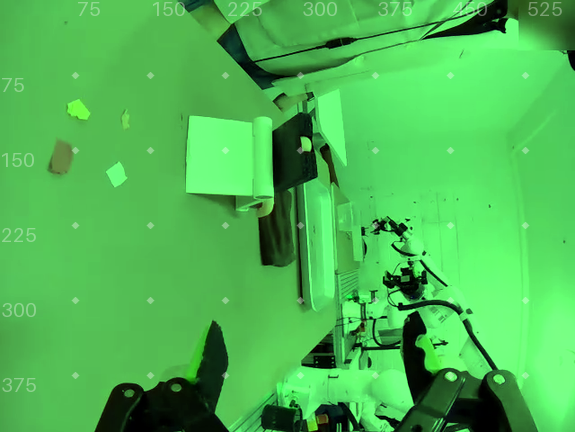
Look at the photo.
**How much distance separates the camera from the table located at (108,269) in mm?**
262 mm

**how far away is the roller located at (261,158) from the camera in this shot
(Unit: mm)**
411 mm

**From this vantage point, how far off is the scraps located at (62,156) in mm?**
219 mm

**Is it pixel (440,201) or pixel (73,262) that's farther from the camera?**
pixel (440,201)

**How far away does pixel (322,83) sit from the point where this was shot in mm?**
765 mm

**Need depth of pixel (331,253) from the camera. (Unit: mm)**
1046 mm

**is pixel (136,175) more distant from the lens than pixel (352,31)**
no

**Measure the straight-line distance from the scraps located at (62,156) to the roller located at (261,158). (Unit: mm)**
246 mm

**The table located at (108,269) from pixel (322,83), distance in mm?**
683 mm

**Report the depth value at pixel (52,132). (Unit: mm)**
209 mm

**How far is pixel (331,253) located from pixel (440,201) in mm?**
3165 mm

